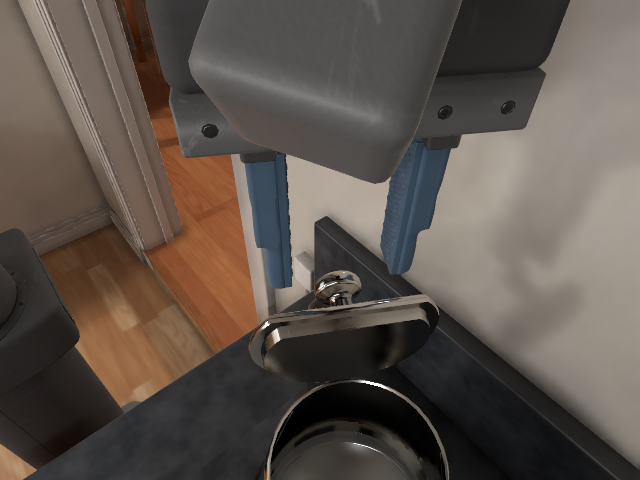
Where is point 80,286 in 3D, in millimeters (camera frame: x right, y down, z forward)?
(-901, 175, 1663)

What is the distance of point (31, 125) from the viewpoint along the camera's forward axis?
1496mm

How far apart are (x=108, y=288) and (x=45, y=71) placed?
768mm

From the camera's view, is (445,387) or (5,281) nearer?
(445,387)

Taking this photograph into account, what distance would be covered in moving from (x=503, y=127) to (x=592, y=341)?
0.625 feet

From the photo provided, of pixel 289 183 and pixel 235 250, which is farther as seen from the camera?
pixel 235 250

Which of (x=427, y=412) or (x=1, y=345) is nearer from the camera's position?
(x=427, y=412)

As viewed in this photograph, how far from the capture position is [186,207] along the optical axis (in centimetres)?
175.3

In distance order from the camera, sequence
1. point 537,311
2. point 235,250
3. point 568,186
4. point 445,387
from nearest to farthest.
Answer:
point 568,186, point 537,311, point 445,387, point 235,250

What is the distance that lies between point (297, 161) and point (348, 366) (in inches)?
10.31

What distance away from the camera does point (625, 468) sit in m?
0.284

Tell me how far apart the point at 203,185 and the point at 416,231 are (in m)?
1.755

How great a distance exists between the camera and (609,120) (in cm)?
20.4

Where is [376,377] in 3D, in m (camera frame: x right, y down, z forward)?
(0.056, 0.137, 0.439)

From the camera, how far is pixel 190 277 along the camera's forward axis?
150.6 cm

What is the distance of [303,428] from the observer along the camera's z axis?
0.324 m

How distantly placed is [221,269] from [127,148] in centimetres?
49.0

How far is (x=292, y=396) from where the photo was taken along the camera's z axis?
42.5 centimetres

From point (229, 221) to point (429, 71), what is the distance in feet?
5.569

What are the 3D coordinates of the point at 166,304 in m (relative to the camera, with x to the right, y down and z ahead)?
(-0.559, 0.235, 1.609)

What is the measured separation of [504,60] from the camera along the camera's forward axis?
0.413 ft

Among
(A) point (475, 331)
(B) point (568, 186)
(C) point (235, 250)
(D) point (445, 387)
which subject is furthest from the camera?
(C) point (235, 250)

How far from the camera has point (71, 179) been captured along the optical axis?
1.691 m
